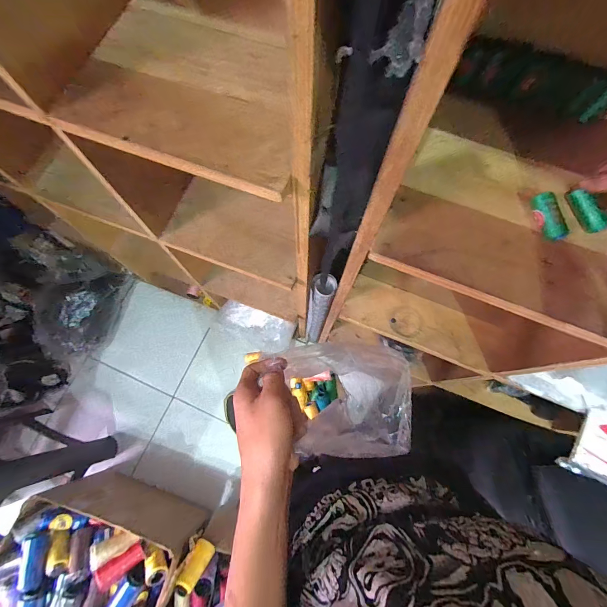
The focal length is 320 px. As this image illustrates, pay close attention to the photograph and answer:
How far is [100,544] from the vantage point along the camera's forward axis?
0.789m

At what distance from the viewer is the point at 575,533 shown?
27.48 inches

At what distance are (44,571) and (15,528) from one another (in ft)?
0.412

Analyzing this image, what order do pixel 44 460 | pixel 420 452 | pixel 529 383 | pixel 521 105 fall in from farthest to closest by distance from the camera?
pixel 44 460 → pixel 420 452 → pixel 529 383 → pixel 521 105

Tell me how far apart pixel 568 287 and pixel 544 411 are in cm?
68.7

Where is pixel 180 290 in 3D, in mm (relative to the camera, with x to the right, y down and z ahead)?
(-498, -51, 1274)

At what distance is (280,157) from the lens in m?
0.373

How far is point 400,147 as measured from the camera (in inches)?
10.56

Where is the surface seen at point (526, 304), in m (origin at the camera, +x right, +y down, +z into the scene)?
(0.255, 0.002, 0.368)

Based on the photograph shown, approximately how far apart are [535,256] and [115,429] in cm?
142.4

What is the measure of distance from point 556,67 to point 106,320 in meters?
1.405

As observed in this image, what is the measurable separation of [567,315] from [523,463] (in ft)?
2.292

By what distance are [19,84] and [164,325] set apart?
3.599ft

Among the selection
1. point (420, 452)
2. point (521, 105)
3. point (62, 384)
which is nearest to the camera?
point (521, 105)

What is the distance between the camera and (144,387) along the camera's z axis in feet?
4.293

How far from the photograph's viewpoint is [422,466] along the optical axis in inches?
32.90

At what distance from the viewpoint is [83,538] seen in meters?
0.812

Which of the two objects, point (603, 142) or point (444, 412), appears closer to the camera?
point (603, 142)

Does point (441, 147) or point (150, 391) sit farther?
point (150, 391)

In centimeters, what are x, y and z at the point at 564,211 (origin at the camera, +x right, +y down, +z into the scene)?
(33.0, -11.7, 40.7)

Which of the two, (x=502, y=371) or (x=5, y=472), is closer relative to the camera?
(x=502, y=371)

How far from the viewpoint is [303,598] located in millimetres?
280

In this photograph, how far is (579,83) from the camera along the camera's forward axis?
16.19 inches
